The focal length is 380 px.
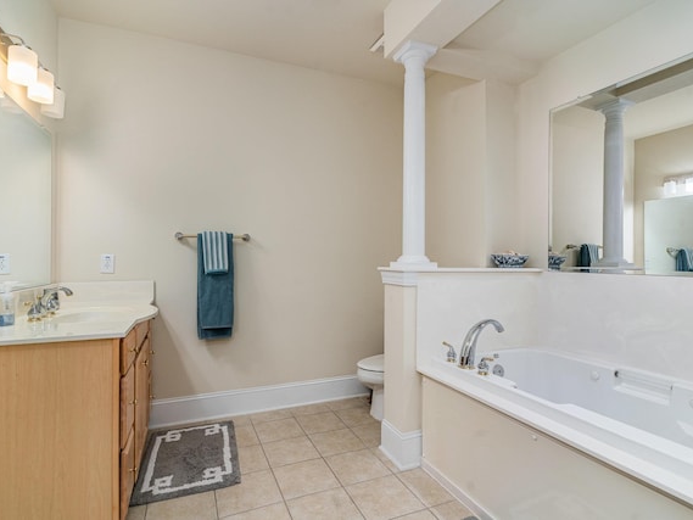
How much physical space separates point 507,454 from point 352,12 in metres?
2.46

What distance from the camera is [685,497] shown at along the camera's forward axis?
0.98m

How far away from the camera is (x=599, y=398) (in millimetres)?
2017

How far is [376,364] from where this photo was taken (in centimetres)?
262

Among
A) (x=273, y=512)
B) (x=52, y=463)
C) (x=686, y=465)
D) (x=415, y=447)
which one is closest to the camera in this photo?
(x=686, y=465)

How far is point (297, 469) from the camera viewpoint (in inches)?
79.7

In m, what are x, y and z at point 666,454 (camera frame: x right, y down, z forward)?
(0.92, 0.56, 1.09)

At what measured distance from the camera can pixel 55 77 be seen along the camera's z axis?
90.4 inches

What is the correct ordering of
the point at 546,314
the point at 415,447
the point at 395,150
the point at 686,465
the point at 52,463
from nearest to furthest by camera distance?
1. the point at 686,465
2. the point at 52,463
3. the point at 415,447
4. the point at 546,314
5. the point at 395,150

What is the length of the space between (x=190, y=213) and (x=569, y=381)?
2.63 metres

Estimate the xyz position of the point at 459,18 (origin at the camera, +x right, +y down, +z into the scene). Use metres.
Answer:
(0.56, -1.20, 1.88)

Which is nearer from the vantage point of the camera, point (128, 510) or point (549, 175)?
point (128, 510)

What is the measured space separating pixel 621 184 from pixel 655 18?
82 cm

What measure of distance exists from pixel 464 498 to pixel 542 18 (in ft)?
8.28

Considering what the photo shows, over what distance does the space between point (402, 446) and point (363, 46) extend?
2578 mm

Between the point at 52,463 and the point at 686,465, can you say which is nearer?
the point at 686,465

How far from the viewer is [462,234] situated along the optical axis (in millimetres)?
2742

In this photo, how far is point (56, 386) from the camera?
1357 millimetres

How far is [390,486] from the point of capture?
6.14 ft

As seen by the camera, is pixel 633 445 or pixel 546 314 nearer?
pixel 633 445

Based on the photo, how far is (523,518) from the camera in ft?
4.74

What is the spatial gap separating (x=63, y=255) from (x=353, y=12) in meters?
2.31

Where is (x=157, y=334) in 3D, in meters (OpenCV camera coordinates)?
(-1.28, 0.50, 2.54)
